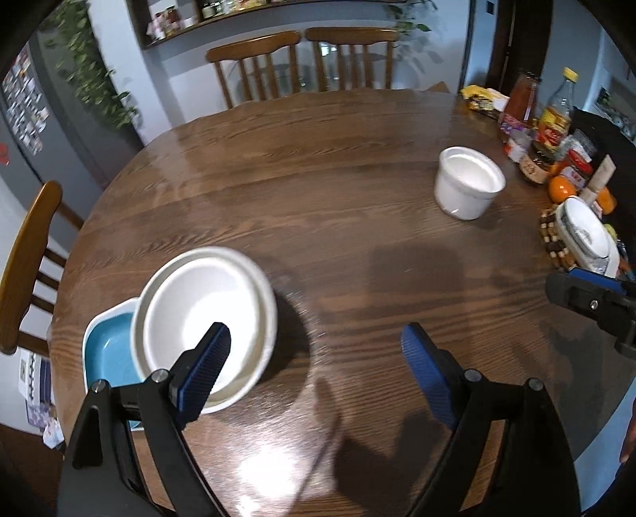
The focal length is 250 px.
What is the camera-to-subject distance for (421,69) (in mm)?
1022

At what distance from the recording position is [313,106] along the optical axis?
0.455 metres

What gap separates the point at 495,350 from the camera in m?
0.186

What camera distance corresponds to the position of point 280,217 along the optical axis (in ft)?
0.959

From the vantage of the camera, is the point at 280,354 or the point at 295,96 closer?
the point at 280,354

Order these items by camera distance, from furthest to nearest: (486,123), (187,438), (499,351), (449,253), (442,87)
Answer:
(442,87)
(486,123)
(449,253)
(499,351)
(187,438)

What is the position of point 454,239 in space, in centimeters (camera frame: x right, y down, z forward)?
(16.1, -2.4, 25.6)

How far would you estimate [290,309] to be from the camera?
231 mm

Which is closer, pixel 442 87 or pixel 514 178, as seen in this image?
pixel 514 178

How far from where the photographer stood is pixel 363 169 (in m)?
0.328

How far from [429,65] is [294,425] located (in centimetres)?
167.1

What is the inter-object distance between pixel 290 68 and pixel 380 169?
0.938 m

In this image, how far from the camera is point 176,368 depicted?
7.4 cm

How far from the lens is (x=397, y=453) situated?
15.2 cm

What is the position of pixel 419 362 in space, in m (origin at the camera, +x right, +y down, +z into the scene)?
(0.042, 0.043, 0.089)

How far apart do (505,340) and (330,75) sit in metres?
1.302

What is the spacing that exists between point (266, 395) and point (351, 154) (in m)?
0.339
